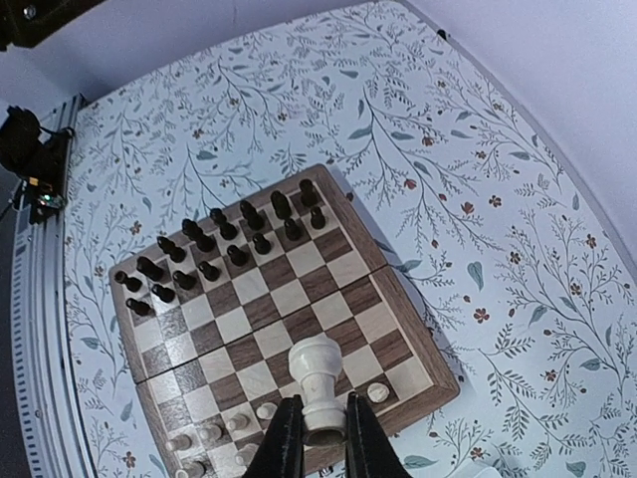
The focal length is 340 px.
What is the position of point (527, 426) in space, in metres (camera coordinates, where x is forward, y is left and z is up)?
(0.263, -0.210, -0.193)

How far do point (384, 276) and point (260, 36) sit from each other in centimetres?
51.2

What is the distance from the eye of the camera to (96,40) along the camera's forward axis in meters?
0.486

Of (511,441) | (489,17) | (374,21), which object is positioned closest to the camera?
(511,441)

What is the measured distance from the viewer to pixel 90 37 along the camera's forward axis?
18.66 inches

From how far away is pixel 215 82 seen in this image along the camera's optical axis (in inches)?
20.03

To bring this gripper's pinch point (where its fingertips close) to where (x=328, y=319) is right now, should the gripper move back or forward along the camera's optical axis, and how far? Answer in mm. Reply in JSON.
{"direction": "forward", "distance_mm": 214}

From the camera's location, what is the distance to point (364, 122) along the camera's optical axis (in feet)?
1.436

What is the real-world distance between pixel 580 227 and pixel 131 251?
22.60 inches

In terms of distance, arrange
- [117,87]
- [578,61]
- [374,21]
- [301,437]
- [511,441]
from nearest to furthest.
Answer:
[301,437], [511,441], [578,61], [374,21], [117,87]

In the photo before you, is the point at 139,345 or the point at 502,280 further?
the point at 502,280

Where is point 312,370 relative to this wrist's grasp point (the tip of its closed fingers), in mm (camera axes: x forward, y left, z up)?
(5, 4, 11)

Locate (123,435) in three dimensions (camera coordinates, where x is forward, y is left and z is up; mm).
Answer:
(289, 218, -222)

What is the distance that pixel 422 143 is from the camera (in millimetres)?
416

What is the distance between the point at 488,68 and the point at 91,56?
0.752 meters

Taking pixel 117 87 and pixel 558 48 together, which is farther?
pixel 117 87

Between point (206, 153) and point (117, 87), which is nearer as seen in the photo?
point (206, 153)

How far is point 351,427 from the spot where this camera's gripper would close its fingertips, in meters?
0.021

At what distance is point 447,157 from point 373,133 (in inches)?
3.97

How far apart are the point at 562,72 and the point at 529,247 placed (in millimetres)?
255

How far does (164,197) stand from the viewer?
0.415m

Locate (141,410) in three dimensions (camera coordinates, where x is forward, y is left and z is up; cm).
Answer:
(30.2, 19.4, -19.0)

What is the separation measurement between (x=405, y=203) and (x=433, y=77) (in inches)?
9.56

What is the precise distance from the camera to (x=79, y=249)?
395 mm

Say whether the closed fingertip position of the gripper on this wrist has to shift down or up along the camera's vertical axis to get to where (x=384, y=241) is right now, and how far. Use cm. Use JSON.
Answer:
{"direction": "up", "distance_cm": 4.7}

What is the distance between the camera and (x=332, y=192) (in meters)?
0.366

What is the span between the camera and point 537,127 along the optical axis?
1.369 ft
